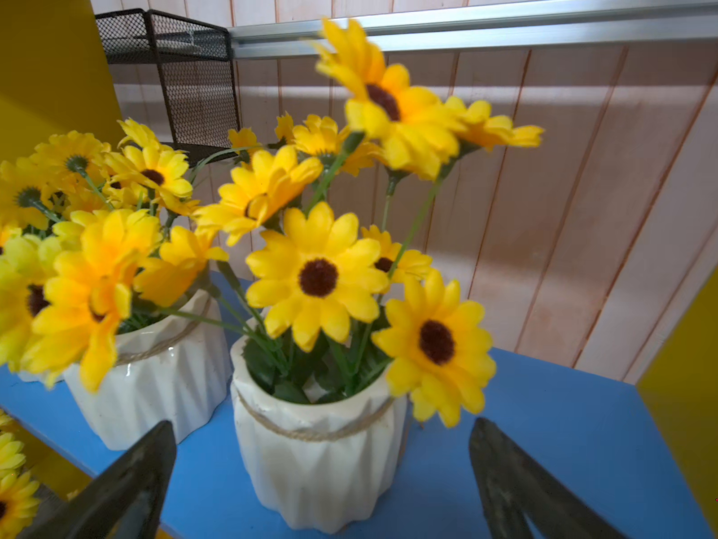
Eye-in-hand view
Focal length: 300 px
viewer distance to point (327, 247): 91mm.
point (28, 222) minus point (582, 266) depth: -236mm.
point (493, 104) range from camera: 345mm.
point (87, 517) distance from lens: 56mm.
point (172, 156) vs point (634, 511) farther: Point (634, 511).
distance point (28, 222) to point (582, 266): 492mm.
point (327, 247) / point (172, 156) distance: 114mm.
